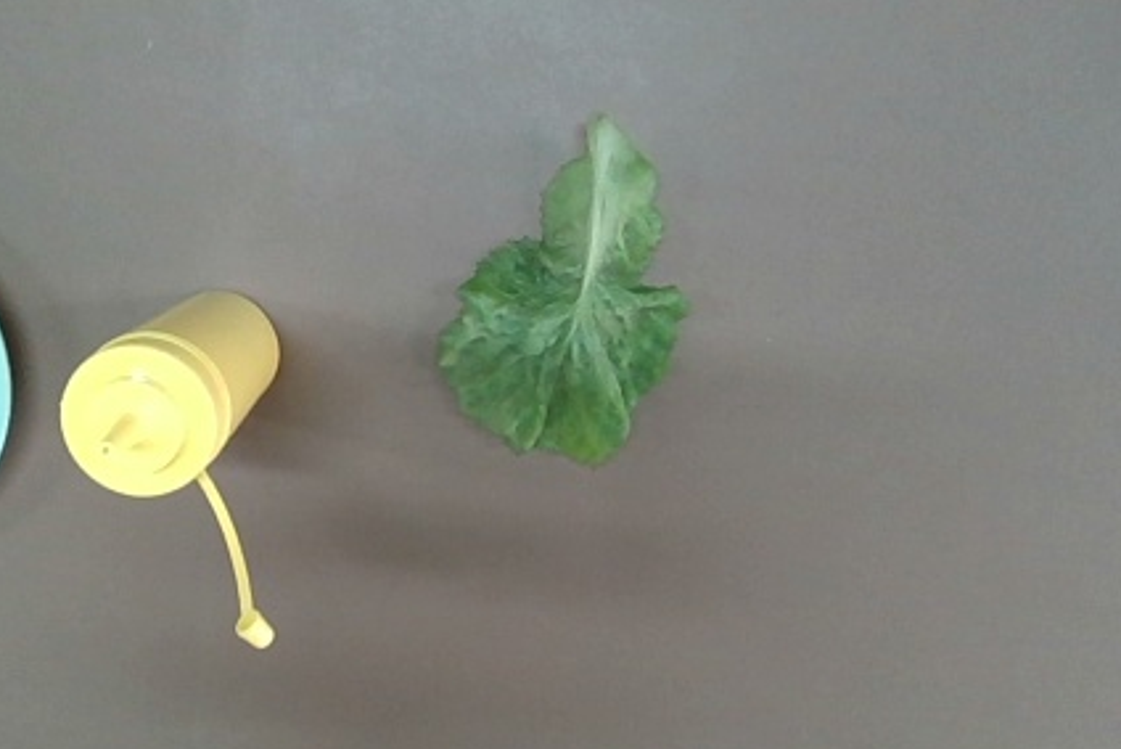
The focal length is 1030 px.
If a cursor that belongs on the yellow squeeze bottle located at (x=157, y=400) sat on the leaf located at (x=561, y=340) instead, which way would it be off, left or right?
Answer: Right
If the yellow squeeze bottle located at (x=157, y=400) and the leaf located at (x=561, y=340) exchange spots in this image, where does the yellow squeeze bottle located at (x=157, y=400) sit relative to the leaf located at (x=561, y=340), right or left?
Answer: Right
